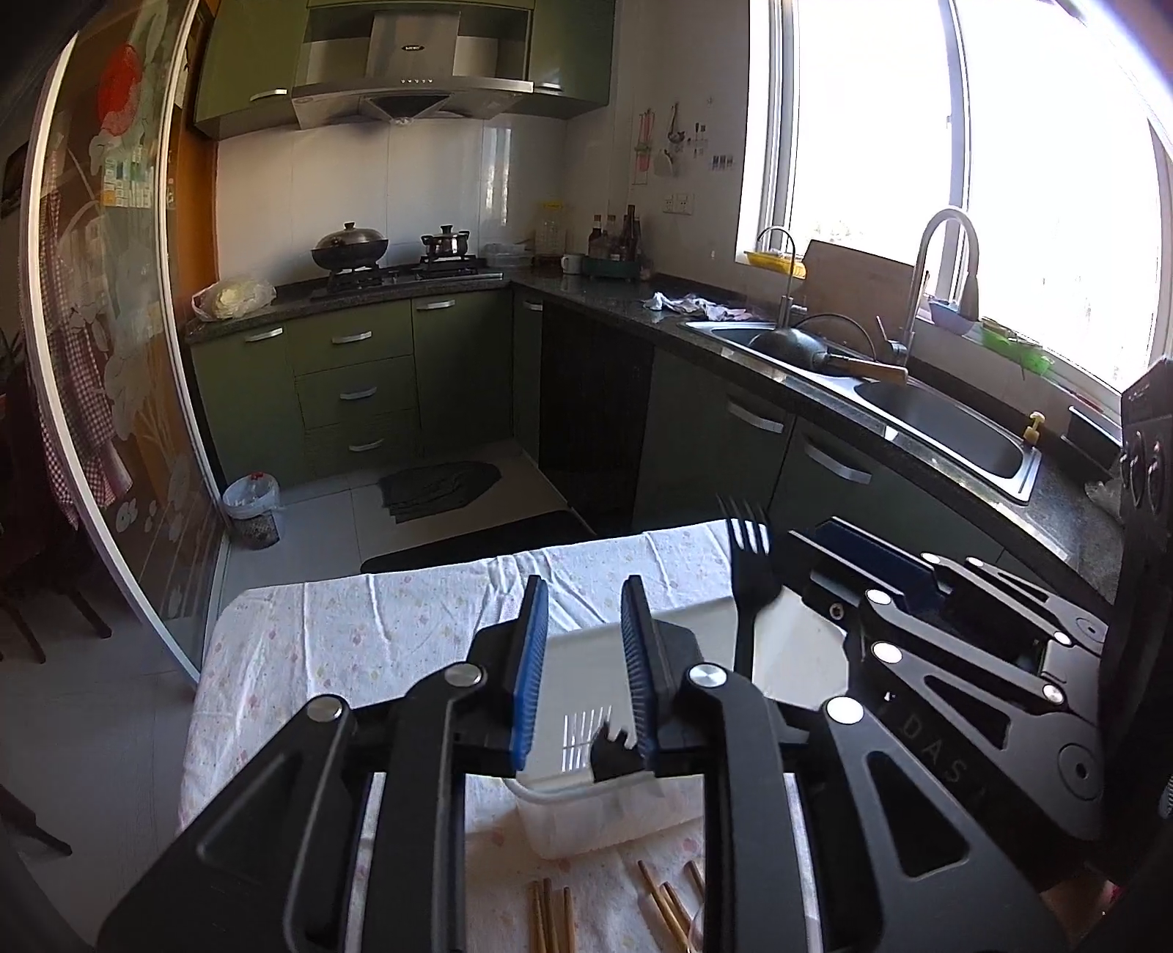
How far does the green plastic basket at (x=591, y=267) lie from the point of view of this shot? The depth is 170.9 centimetres.
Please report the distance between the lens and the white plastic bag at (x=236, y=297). It's 115.9 centimetres away.
